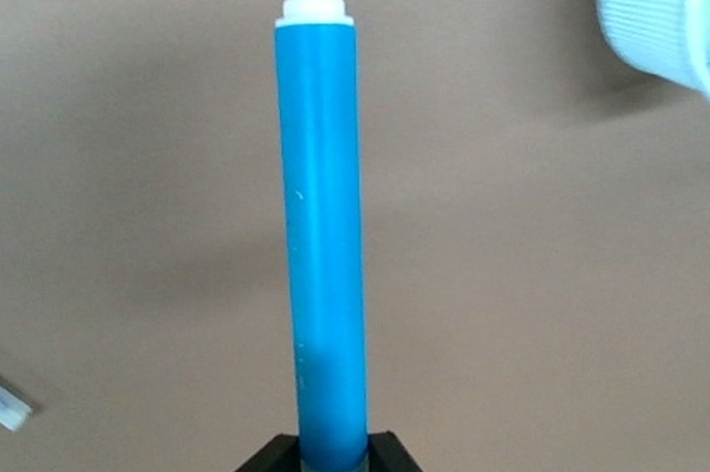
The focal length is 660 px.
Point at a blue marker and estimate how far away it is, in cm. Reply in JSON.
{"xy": [316, 32], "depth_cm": 12.0}
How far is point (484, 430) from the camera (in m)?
0.412
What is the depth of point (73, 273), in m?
0.352
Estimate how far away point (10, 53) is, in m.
0.306
